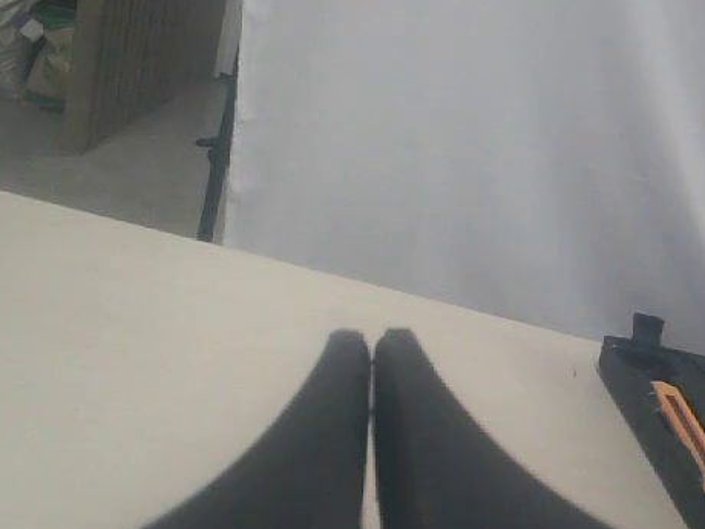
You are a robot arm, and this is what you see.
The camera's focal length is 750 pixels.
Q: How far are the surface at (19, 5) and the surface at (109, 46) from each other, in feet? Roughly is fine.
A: 1 foot
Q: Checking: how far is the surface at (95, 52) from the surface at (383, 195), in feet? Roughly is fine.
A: 5 feet
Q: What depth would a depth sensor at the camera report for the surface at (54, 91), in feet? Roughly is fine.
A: 7 feet
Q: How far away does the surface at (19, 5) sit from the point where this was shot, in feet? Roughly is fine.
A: 7 feet
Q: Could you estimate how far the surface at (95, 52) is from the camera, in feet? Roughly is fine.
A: 6 feet
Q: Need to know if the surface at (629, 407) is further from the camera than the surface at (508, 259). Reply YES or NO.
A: NO
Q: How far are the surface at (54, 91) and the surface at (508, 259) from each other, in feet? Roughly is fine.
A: 6 feet
